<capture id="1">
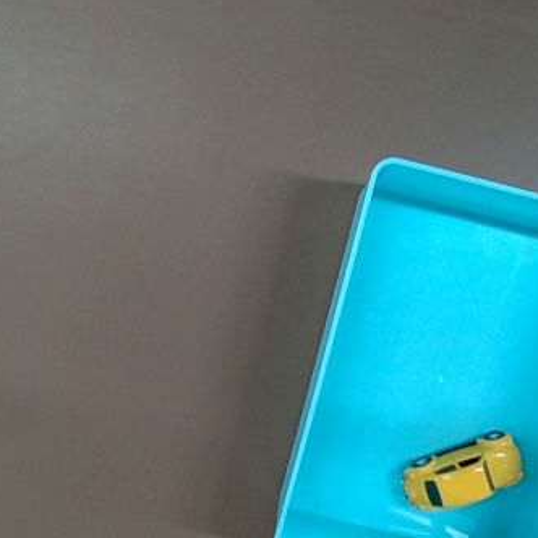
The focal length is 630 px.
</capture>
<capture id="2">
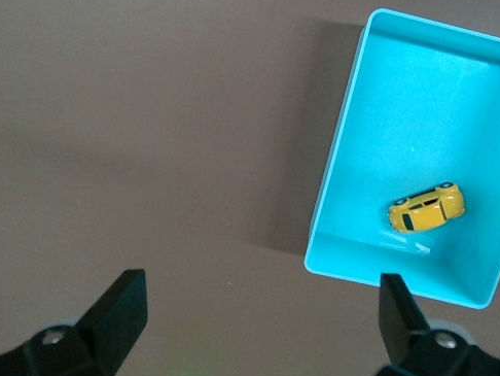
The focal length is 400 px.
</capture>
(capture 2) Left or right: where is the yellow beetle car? right
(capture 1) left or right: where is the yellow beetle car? right
